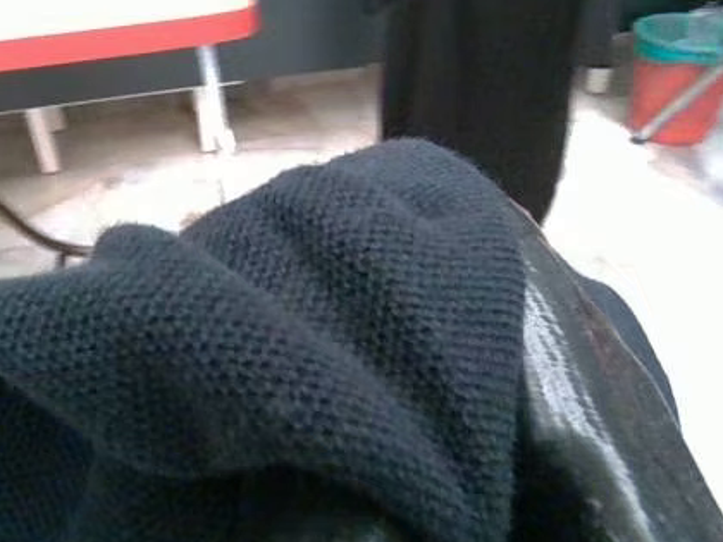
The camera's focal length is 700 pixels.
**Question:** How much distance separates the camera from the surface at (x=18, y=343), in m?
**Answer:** That's 0.058 meters.

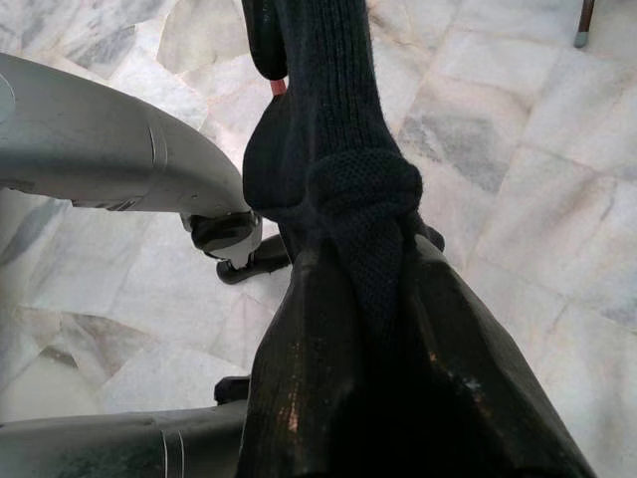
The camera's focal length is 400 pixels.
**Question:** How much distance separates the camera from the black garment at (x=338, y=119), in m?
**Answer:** That's 0.074 meters.

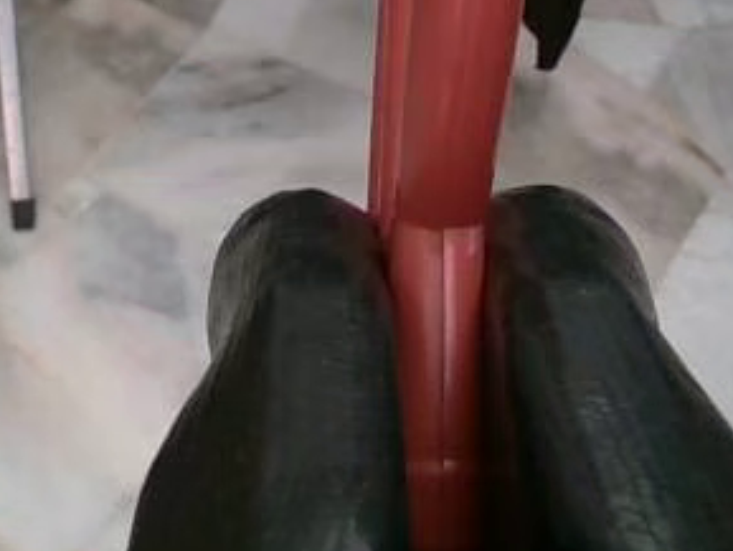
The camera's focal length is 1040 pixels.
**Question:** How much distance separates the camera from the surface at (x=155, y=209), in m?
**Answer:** That's 1.110 meters.

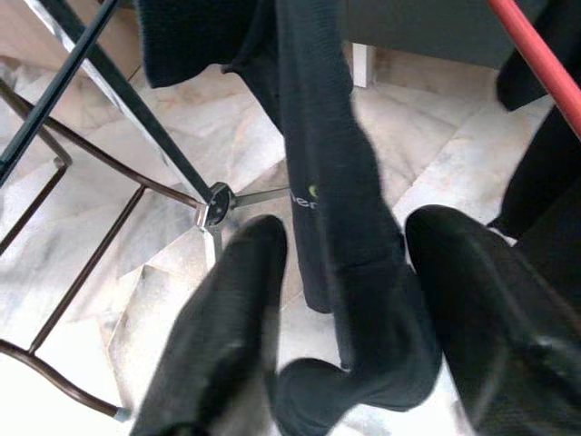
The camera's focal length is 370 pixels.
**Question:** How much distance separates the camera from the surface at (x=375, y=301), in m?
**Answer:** That's 0.088 meters.

